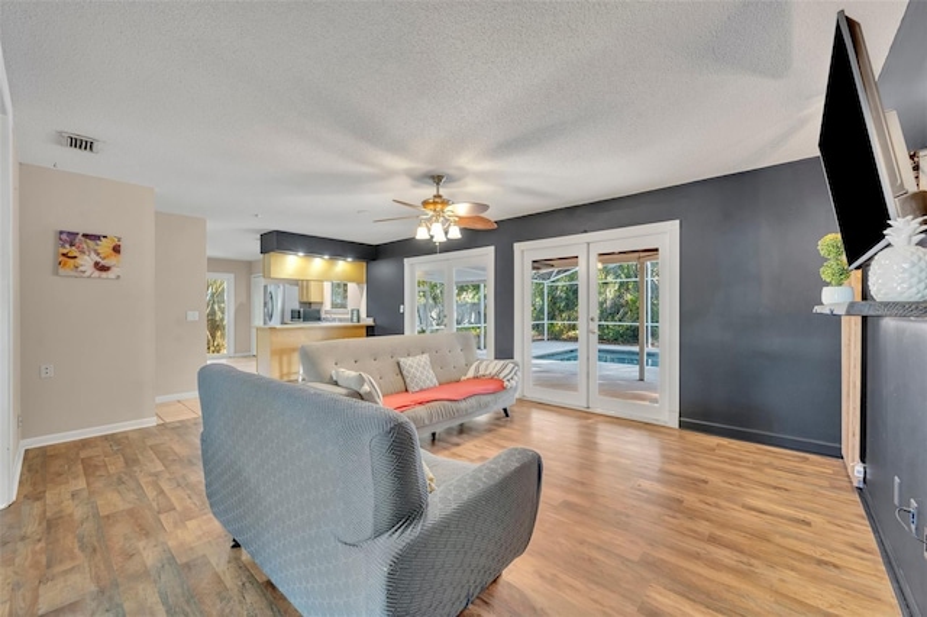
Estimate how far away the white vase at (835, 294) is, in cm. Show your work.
Endpoints: (820, 295), (853, 293)
Real size ≈ 15.4 cm
Size in the image = √((853 − 820)² + (295 − 293)²) = 33 px
Focal length ≈ 400 px
Depth = focal length × real size / size in the image = 400 × 15.4 / 33 = 186.7 cm
